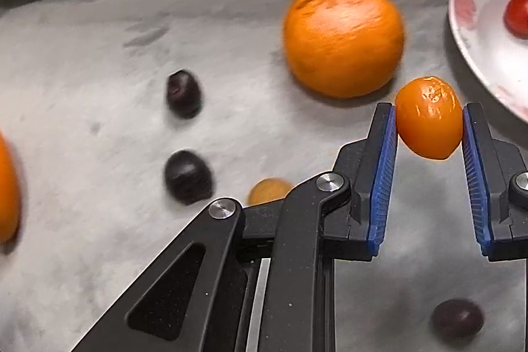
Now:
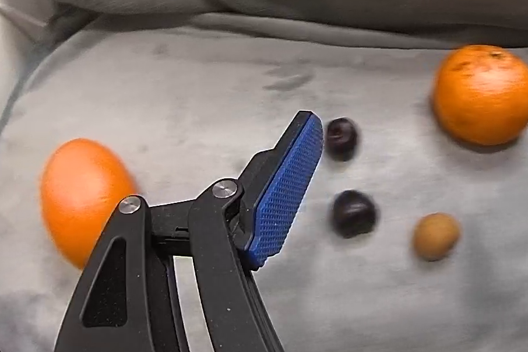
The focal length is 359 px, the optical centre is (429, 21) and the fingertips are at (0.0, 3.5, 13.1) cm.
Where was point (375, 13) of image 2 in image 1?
out of view
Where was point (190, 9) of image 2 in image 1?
out of view
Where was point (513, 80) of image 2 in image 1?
[363, 17]
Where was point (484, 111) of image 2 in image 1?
[325, 54]
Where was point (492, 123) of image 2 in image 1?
[336, 69]
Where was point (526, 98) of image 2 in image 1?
[381, 39]
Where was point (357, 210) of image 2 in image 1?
[184, 172]
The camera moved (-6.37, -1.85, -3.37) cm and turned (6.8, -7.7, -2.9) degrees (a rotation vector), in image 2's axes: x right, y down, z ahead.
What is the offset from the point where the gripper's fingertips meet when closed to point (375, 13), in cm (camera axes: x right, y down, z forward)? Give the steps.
Same point in image 1: out of view, so can't triangulate
Depth by eye: about 28.3 cm
Right of the camera = (x - centre x) * depth / focal length = (375 - 429) * 28.3 / 359 = -4.3 cm
Down from the camera = (y - centre y) * depth / focal length = (13 - 21) * 28.3 / 359 = -0.6 cm
From the fingertips = (right, down, depth) - fingertips = (-4.3, -0.6, 28.3) - (0.0, 3.5, 13.1) = (-4.3, -4.1, 15.2) cm
Between the fingers? no
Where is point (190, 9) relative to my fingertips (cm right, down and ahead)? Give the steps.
Same point in image 1: out of view, so can't triangulate
Depth by eye: about 24.4 cm
Right of the camera: about -19.4 cm
Down from the camera: about -1.0 cm
From the fingertips = (right, down, depth) - fingertips = (-19.4, -1.0, 24.4) - (0.0, 3.5, 13.1) = (-19.4, -4.5, 11.3) cm
Between the fingers? no
